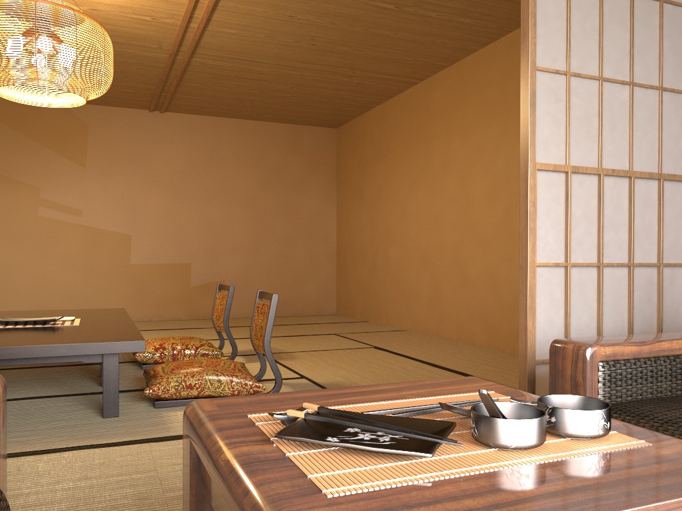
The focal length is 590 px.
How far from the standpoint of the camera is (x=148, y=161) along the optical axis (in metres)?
6.99

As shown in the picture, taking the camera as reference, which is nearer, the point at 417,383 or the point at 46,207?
the point at 417,383

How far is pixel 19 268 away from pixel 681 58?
21.1ft

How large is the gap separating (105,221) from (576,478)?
694cm

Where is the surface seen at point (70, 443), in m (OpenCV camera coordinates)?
(-1.05, 0.68, 2.29)

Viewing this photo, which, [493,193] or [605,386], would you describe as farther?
[493,193]

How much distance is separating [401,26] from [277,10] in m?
0.95

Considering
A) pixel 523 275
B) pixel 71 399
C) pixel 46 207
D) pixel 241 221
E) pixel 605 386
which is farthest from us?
pixel 241 221

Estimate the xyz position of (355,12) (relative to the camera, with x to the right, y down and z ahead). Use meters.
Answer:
(0.10, -1.83, 4.24)

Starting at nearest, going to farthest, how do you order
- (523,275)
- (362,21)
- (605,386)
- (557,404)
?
(557,404) → (605,386) → (523,275) → (362,21)

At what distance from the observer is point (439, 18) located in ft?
14.2

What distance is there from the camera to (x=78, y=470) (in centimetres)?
199

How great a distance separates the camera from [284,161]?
7633 mm

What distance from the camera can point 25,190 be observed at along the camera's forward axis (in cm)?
650

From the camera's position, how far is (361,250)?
7177 millimetres

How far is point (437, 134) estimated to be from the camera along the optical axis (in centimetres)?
557

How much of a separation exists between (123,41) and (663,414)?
4852 millimetres

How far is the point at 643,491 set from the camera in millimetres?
538

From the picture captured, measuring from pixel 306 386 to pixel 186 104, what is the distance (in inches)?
177

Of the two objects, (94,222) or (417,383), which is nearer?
(417,383)

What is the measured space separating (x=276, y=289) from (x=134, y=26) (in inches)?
151

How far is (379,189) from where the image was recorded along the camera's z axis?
671cm

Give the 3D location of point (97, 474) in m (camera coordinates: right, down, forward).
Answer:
(-0.81, 0.69, 1.96)
